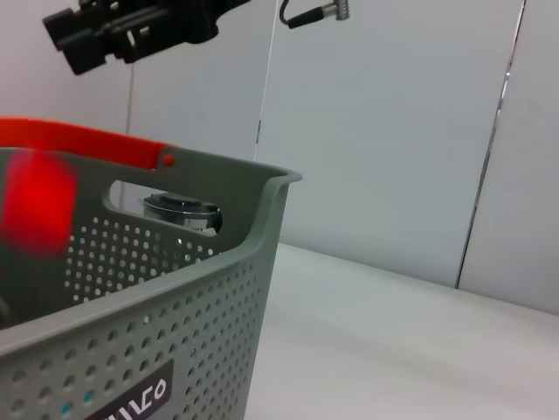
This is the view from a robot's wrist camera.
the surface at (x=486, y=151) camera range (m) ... 0.783
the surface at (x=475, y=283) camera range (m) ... 0.816
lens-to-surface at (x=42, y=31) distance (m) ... 0.477
